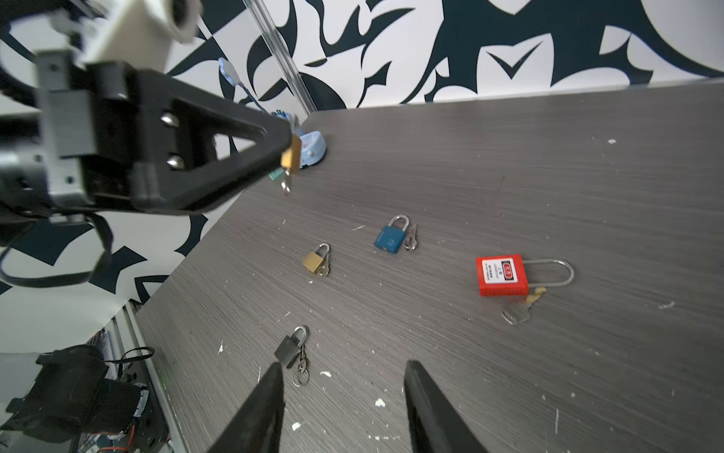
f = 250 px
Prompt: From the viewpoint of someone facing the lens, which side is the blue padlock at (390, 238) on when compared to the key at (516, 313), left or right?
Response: right

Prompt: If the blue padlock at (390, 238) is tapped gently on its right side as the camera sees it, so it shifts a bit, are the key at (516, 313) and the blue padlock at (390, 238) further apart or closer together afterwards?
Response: further apart

